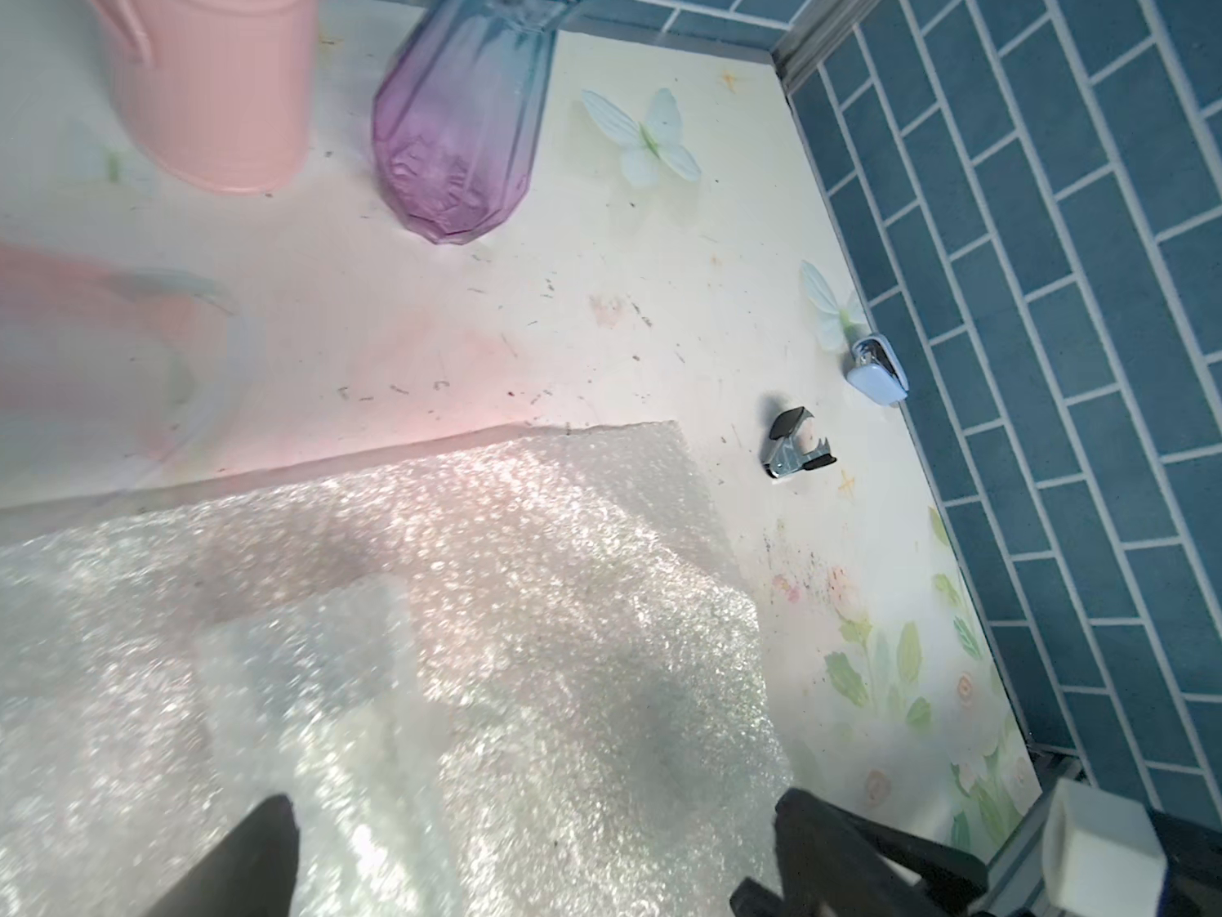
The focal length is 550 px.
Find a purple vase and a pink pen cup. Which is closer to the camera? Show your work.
Purple vase: pixel (458, 101), depth: about 26.8 cm
Pink pen cup: pixel (213, 30), depth: about 21.1 cm
Compare the depths: 21.1 < 26.8
Closer: pink pen cup
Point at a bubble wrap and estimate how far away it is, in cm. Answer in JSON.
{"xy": [573, 769], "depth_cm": 30.5}
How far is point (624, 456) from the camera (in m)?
0.358
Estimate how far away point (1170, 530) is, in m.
0.451
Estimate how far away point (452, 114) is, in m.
0.272
